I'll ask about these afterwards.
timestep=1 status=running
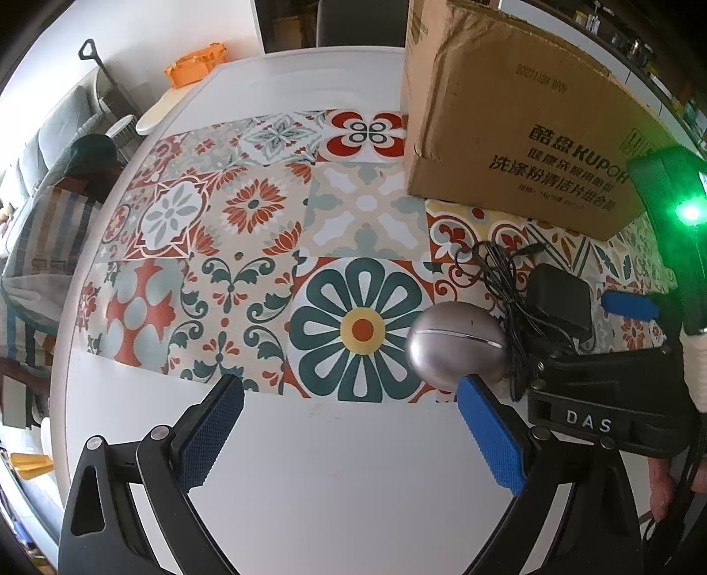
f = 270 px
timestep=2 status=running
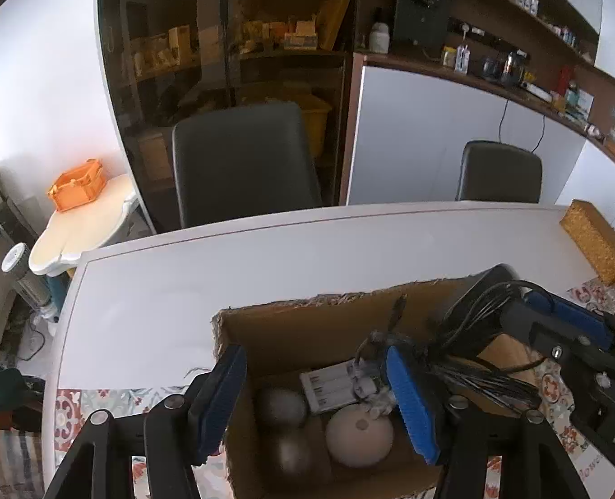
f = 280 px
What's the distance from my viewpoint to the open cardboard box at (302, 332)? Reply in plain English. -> The estimated depth of the open cardboard box at (302, 332) from the camera is 21.8 cm.
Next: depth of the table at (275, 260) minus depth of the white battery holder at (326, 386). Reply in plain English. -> Depth-wise, the table at (275, 260) exceeds the white battery holder at (326, 386) by 16.9 cm.
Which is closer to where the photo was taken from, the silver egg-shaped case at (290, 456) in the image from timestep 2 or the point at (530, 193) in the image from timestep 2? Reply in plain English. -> Looking at the silver egg-shaped case at (290, 456) in the image from timestep 2 and the point at (530, 193) in the image from timestep 2, what sits nearer the lens is the silver egg-shaped case at (290, 456) in the image from timestep 2.
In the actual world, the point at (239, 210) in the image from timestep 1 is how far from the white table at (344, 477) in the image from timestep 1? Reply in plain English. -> The estimated distance from the white table at (344, 477) in the image from timestep 1 to the point at (239, 210) in the image from timestep 1 is 20.6 cm.
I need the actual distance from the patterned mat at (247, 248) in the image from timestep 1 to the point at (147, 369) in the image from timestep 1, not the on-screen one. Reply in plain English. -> The direct distance between the patterned mat at (247, 248) in the image from timestep 1 and the point at (147, 369) in the image from timestep 1 works out to 11.9 cm.
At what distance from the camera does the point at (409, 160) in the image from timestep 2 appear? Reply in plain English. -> The point at (409, 160) in the image from timestep 2 sits 97.6 cm from the camera.
